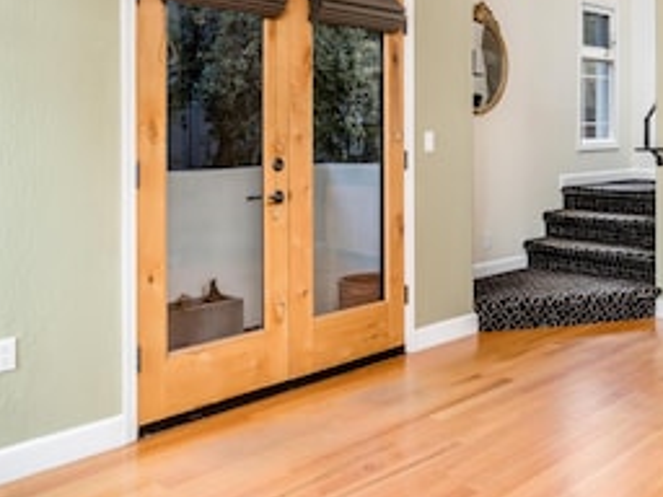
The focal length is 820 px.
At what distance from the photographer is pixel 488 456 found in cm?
334

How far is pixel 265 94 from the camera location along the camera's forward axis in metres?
4.09

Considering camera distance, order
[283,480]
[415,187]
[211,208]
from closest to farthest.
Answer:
1. [283,480]
2. [211,208]
3. [415,187]

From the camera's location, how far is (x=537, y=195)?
263 inches

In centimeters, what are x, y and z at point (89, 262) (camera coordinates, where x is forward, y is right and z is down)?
(364, -95, 4)

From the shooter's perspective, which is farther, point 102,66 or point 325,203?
point 325,203

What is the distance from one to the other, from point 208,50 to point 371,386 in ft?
6.05

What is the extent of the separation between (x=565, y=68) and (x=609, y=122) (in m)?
1.00

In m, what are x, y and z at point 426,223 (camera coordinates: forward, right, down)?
(4.95, 0.58, -0.15)

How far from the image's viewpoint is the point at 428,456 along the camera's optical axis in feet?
11.1

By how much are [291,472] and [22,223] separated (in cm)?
141

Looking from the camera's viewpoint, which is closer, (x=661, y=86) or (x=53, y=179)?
(x=53, y=179)

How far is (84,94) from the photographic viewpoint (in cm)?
355

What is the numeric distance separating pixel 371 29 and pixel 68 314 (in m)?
2.12

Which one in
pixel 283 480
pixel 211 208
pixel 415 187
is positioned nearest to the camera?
pixel 283 480

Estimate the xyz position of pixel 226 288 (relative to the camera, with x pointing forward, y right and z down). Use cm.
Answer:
(410, -46, 18)

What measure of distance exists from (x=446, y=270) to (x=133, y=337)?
203 cm

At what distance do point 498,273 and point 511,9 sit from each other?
2096 millimetres

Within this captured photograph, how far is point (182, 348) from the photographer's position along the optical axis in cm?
397

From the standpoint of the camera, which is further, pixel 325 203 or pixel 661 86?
pixel 661 86

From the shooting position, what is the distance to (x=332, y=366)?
454 centimetres

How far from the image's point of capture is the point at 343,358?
15.0ft

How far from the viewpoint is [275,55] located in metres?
4.11
